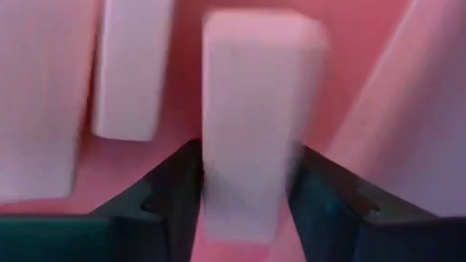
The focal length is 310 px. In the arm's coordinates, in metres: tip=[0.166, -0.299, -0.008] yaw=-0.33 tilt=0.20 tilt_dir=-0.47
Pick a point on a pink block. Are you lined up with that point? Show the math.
Pink block: pixel (257, 118)
Spot straight below the gripper: (245, 154)
Gap right in the picture ≈ -0.003 m
Gap up in the picture ≈ 0.023 m
Picture right, in the arm's axes = (cos(yaw), sin(yaw)) = (cos(-0.33), sin(-0.33)) = (0.946, -0.324)
Picture up, in the arm's axes = (-sin(yaw), cos(yaw)) = (0.324, 0.946)
Move = gap right · picture right + gap up · picture up = -0.003 · (0.946, -0.324) + 0.023 · (0.324, 0.946) = (0.005, 0.023) m
Target = tip + move = (0.166, -0.299) + (0.005, 0.023) = (0.171, -0.276) m
Distance to move = √(0.005² + 0.023²) = 0.024 m
Lined up (within 0.02 m)? 0.024 ≥ 0.02, so no
